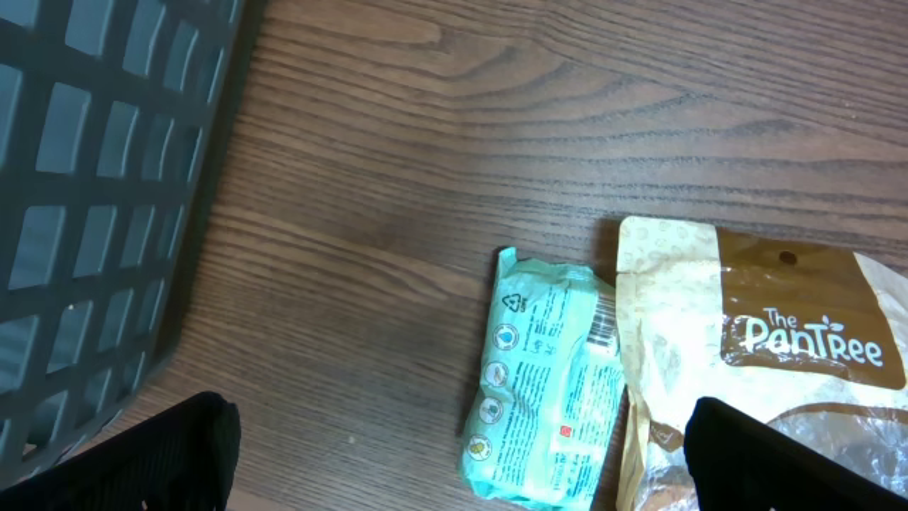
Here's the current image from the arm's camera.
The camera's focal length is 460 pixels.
Which would be the incorrect pick if the instruction was 'take the one on the left in this view', the brown pouch or the teal packet at (544, 413)?
the brown pouch

If the brown pouch tows the teal packet at (544, 413) behind it, which way is the pair heading in the image, left or right?
right

